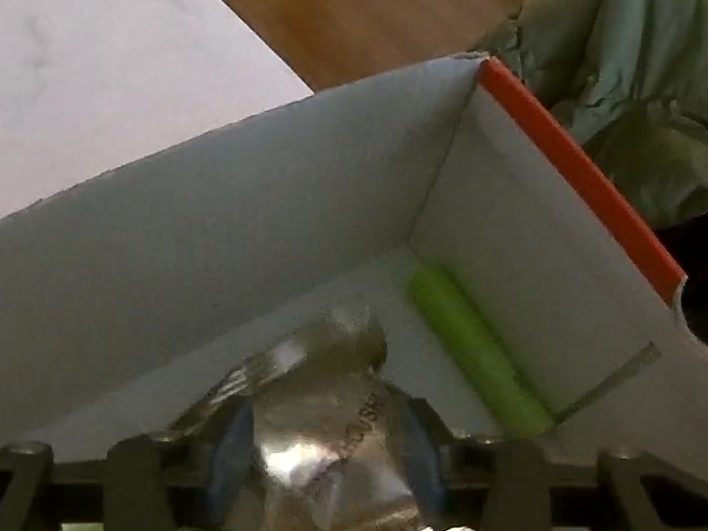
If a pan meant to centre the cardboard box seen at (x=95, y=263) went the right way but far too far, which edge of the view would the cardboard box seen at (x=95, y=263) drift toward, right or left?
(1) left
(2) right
2
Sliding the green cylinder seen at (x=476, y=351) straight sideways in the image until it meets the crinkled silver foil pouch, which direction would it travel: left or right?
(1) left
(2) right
1
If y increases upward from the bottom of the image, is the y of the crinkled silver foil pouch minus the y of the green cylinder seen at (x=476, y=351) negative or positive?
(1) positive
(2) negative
2
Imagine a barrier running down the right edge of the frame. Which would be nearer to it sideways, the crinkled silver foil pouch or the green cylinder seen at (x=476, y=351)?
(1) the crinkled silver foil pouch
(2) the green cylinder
2
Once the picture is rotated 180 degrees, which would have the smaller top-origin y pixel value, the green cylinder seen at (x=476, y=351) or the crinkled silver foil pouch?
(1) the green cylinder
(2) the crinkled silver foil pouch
2
